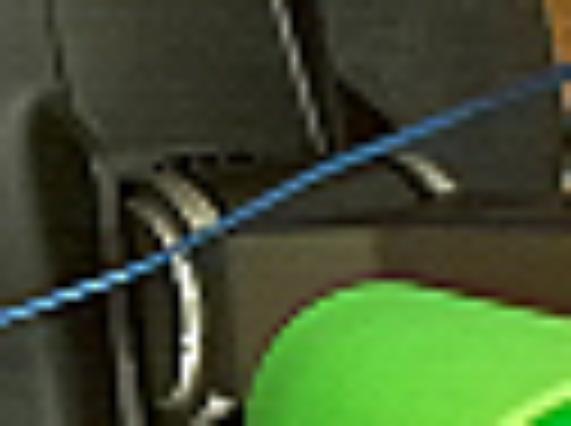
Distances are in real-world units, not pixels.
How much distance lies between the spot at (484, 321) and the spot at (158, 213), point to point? 20.8 centimeters
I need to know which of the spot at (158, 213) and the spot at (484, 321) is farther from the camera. the spot at (158, 213)
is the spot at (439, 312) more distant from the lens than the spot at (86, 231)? no
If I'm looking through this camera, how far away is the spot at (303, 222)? 35.0 centimeters
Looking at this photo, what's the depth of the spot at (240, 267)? 34.1 centimeters
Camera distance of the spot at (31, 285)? 40.0 centimeters
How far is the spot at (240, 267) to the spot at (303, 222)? 3.3 centimeters
